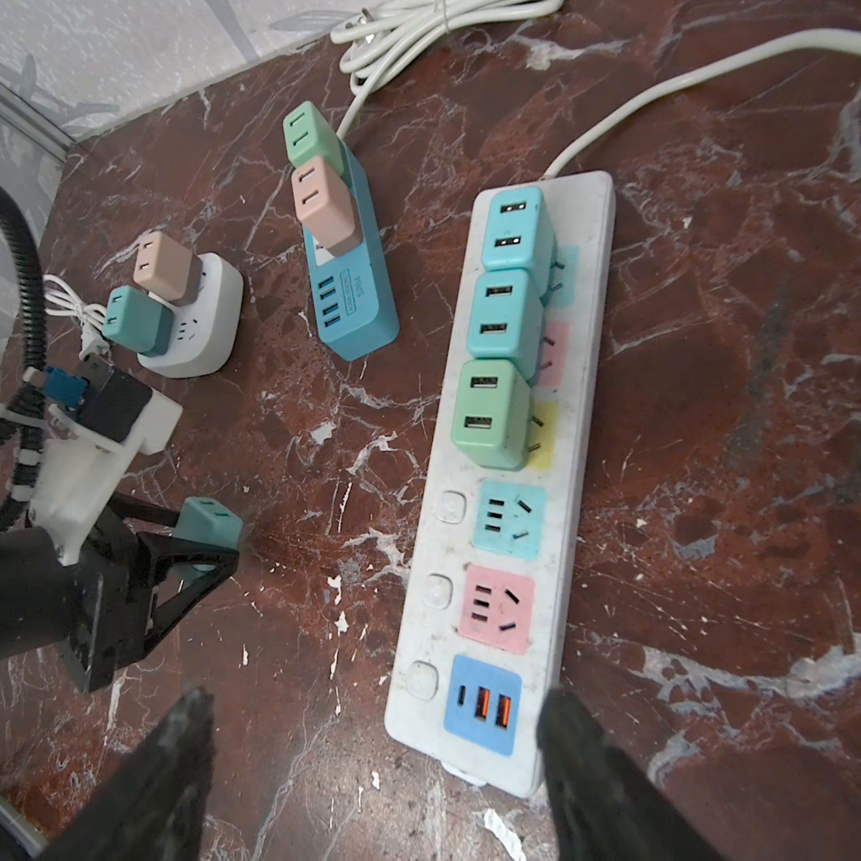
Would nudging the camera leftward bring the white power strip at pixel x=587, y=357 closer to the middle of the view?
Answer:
no
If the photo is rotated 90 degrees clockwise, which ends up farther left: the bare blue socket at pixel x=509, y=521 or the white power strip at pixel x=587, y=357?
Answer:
the bare blue socket
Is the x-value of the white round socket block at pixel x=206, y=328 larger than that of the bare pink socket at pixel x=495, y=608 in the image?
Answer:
no
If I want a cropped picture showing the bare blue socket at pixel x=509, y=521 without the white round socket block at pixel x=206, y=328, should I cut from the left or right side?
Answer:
left
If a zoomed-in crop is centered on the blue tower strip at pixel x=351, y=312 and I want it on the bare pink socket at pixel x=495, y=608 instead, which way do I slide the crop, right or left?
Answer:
right
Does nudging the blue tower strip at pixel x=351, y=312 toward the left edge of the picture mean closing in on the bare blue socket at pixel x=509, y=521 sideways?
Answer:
no
